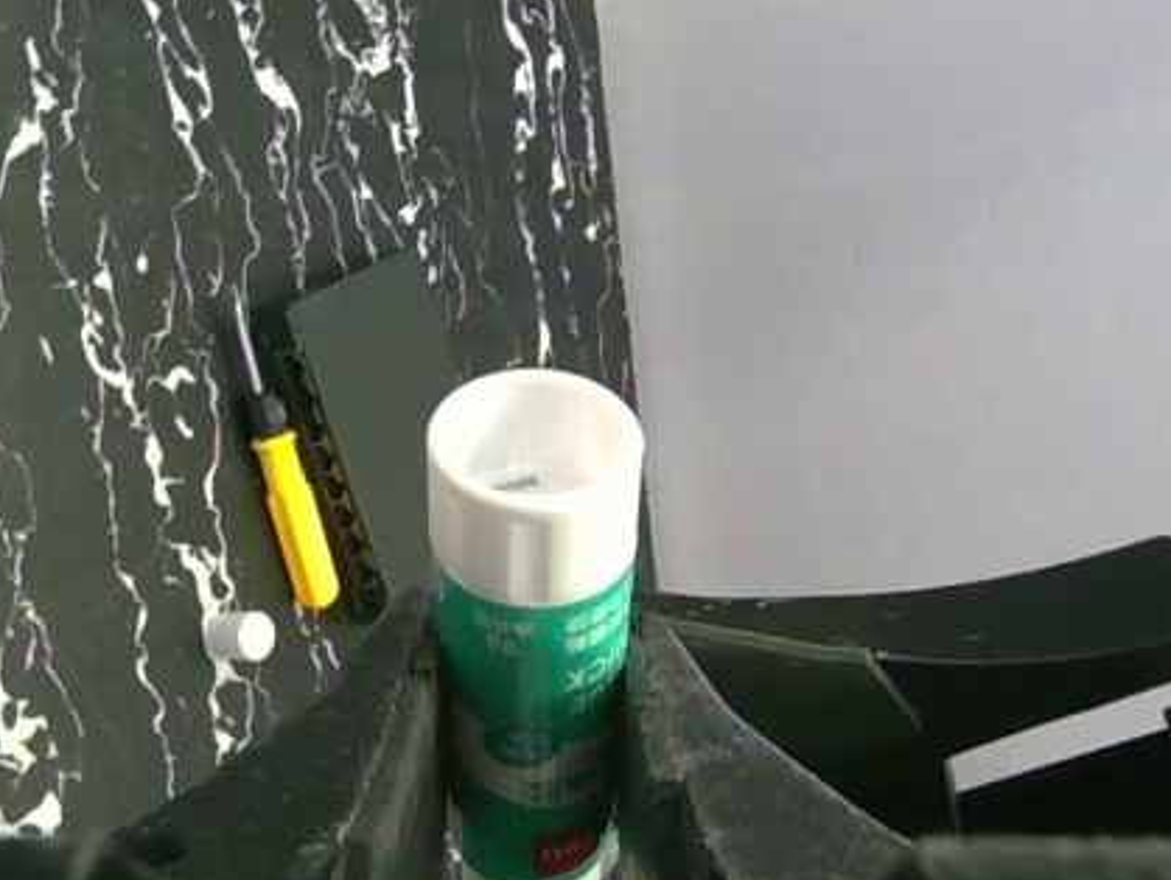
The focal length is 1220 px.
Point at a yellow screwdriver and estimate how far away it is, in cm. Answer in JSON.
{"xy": [298, 525], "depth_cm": 53.4}
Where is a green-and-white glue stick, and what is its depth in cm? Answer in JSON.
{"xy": [528, 438], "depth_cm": 11.0}
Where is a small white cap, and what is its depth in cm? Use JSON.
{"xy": [239, 634], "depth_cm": 49.6}
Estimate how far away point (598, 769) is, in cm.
12.7
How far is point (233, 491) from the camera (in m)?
0.524
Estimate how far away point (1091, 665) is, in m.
0.182
